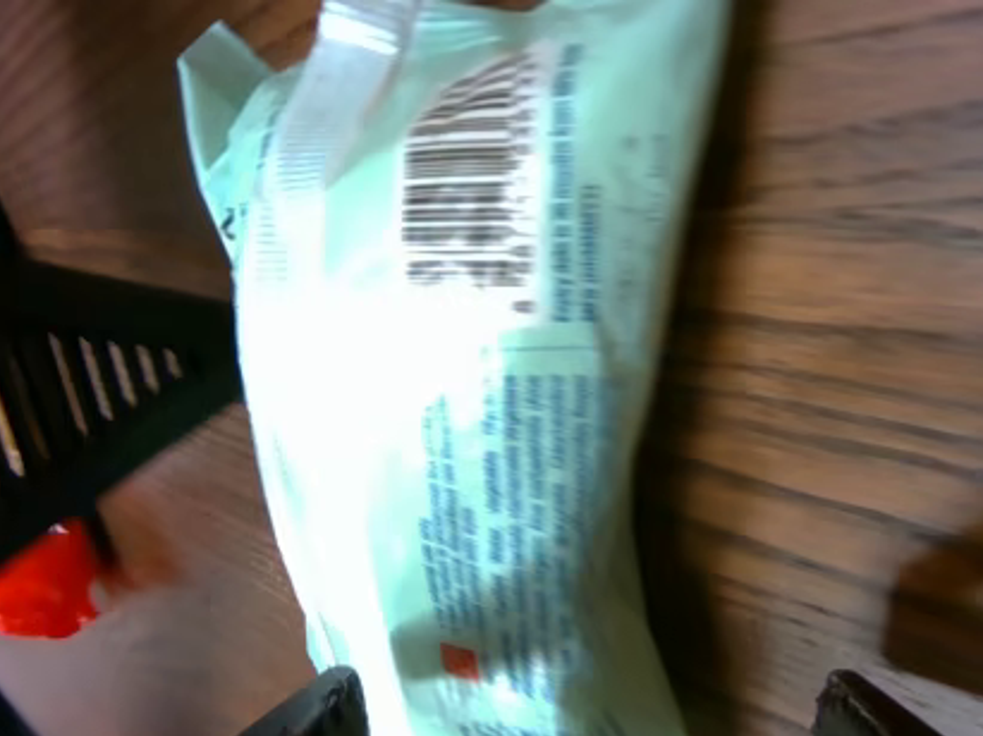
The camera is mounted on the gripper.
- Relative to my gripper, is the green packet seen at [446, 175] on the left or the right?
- left
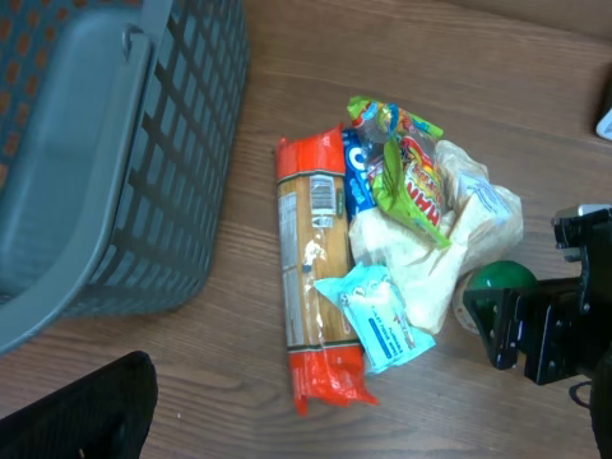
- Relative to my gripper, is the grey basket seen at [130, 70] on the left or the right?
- left
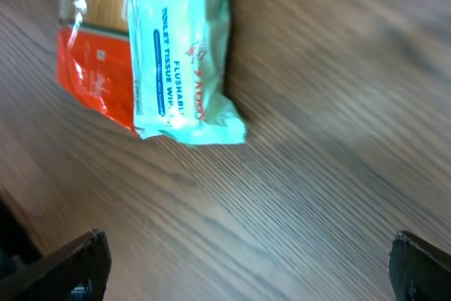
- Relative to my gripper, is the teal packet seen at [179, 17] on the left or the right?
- left
